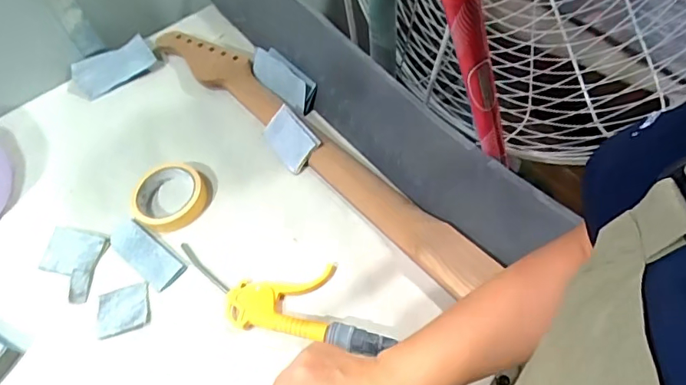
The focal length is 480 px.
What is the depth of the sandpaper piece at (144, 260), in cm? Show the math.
Edge pixels: (118, 225), (175, 281)
Physical span ≈ 9.8 cm
Span in pixels = √((175 − 118)² + (281 − 225)²) = 80 px
Depth = focal length × physical span / span in pixels = 480 × 9.8 / 80 = 58.8 cm
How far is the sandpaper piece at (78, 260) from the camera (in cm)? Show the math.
Edge pixels: (99, 232), (70, 302)
Physical span ≈ 9.5 cm
Span in pixels = √((99 − 70)² + (302 − 232)²) = 76 px
Depth = focal length × physical span / span in pixels = 480 × 9.5 / 76 = 60.0 cm
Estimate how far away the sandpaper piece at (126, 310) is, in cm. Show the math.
Edge pixels: (96, 318), (149, 302)
Physical span ≈ 6.4 cm
Span in pixels = √((149 − 96)² + (318 − 302)²) = 55 px
Depth = focal length × physical span / span in pixels = 480 × 6.4 / 55 = 55.9 cm
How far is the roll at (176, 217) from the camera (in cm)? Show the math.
Edge pixels: (131, 197), (210, 197)
Physical span ≈ 10.4 cm
Span in pixels = 210 − 131 = 79 px
Depth = focal length × physical span / span in pixels = 480 × 10.4 / 79 = 63.2 cm
